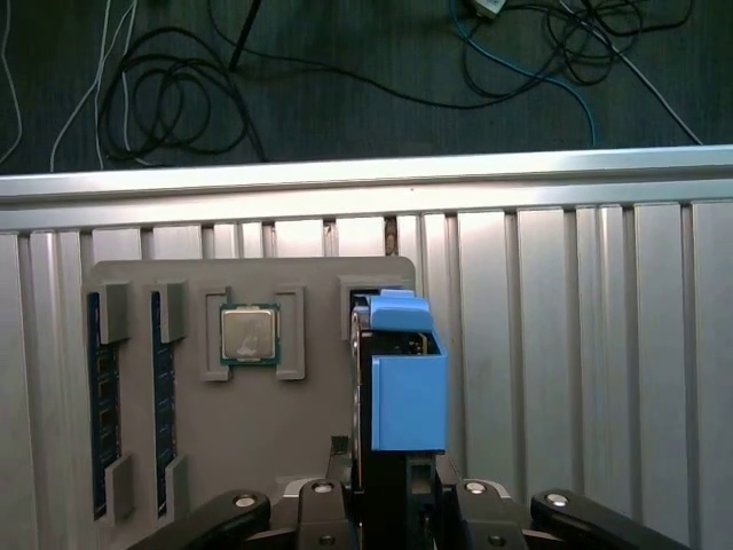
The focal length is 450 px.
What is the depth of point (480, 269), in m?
0.30
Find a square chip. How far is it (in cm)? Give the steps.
Position in the image: (250, 327)
Endpoints: (221, 334), (278, 334)
Apparent span = 278 - 221 = 57 px
Physical span ≈ 3.5 cm
Distance from the camera = focal length * physical span / apparent span = 450 * 3.5 / 57 = 27.6 cm
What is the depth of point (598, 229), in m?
0.30
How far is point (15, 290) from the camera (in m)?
0.29
